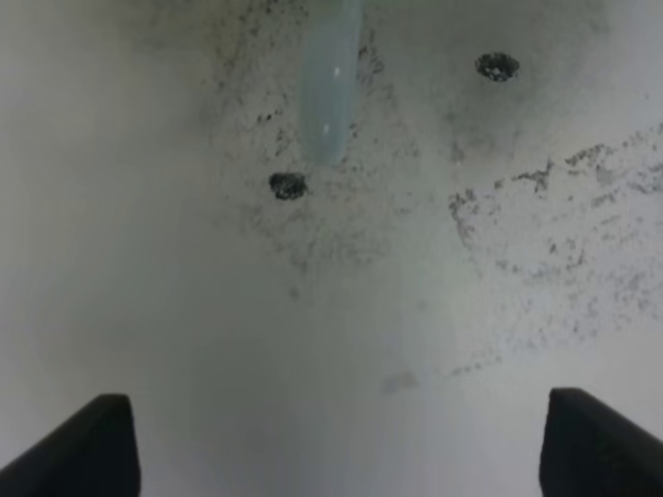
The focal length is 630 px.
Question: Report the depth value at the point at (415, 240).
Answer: 200 millimeters

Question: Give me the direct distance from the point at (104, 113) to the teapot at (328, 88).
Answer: 71 millimeters

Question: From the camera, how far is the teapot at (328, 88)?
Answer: 187 millimeters

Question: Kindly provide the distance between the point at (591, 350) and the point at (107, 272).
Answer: 163 millimeters

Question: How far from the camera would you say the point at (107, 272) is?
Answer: 214 millimeters

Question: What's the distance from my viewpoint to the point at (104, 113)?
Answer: 197 millimeters

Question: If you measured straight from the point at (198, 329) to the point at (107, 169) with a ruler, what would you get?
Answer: 61 millimeters

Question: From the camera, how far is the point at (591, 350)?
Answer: 206 millimeters

